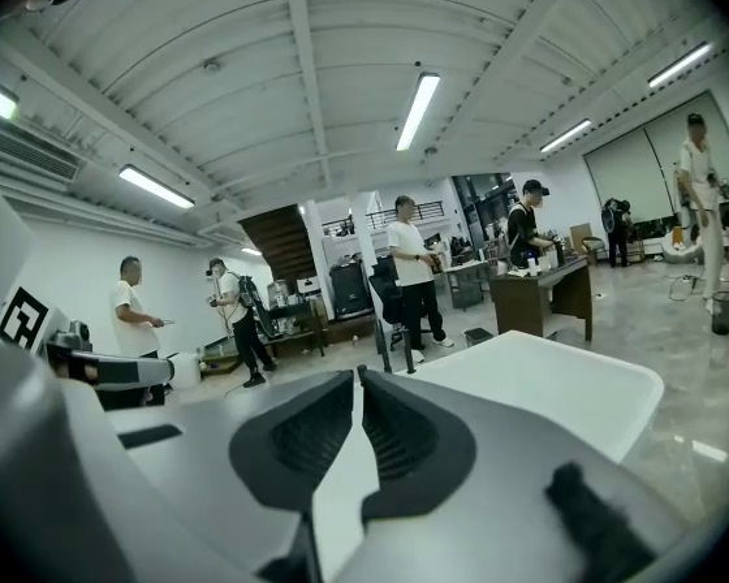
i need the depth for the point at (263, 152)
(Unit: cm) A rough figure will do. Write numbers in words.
Two hundred nine centimetres
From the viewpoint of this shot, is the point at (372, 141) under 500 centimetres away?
Yes
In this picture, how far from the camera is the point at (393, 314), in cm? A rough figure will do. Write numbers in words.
Two hundred fifty-five centimetres
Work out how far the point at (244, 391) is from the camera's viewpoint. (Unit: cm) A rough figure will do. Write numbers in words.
Two hundred twenty-four centimetres
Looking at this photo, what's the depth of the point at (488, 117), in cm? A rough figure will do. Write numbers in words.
Two hundred eight centimetres
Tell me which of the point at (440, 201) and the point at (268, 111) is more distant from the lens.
The point at (440, 201)
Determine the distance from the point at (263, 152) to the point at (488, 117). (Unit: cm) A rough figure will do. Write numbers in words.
Three hundred forty-two centimetres
